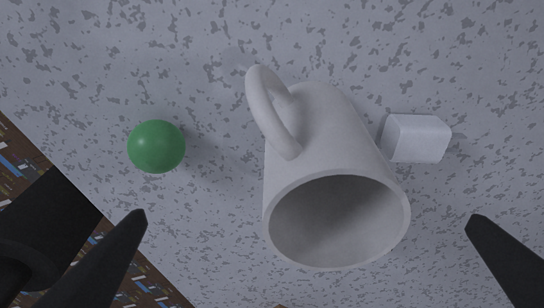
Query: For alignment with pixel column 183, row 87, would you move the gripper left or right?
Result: Left, I think.
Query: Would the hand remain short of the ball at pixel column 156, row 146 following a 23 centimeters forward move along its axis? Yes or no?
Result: No.
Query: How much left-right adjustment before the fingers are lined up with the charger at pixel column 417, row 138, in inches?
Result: 3.4 inches right, approximately.
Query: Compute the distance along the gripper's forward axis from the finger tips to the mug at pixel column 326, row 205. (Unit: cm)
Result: 7.5 centimeters ahead.
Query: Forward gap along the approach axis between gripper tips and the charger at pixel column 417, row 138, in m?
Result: Approx. 0.104 meters.
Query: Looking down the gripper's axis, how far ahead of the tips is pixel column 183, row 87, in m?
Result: Something like 0.130 meters.
